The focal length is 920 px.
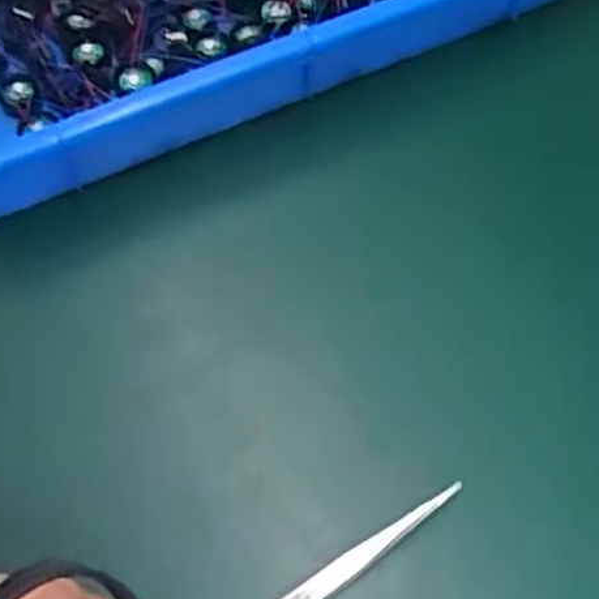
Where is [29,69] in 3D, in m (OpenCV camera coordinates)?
(-0.139, -0.118, 0.470)

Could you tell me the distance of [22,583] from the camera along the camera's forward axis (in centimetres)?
26.5

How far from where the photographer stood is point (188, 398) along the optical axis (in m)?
0.41

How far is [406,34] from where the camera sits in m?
0.45

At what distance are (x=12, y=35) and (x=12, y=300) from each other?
0.474 feet

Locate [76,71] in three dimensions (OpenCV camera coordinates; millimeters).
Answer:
(-112, -115, 457)

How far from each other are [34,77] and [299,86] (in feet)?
0.45

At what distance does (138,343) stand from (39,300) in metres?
0.05

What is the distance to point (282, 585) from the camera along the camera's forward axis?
375 mm

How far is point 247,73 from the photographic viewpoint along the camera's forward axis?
1.372 ft

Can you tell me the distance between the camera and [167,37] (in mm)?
474

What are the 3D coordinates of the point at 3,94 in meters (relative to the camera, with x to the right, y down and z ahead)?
(-0.152, -0.106, 0.471)

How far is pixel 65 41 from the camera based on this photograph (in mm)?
465

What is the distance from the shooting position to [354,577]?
37.3 cm

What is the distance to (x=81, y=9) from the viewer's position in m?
0.47
